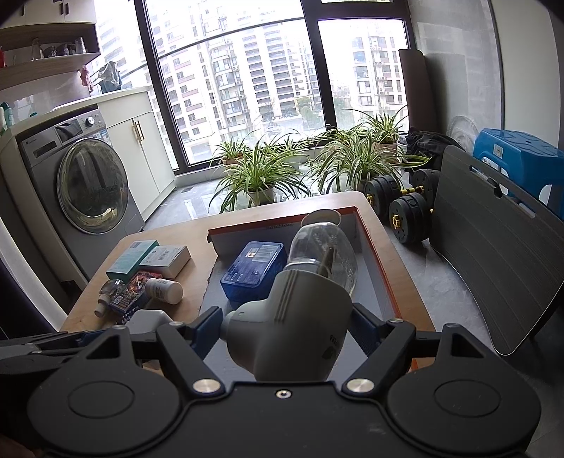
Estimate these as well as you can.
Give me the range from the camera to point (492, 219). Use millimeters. It's 515 millimeters away.
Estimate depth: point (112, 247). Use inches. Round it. 45 inches, roughly.
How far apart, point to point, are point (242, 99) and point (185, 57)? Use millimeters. About 571 millimeters, straight-line.
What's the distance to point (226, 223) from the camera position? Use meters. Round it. About 0.50 meters from the camera.
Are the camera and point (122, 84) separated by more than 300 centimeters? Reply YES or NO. NO
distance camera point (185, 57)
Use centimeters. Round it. Roughly 145 centimeters from the viewpoint.
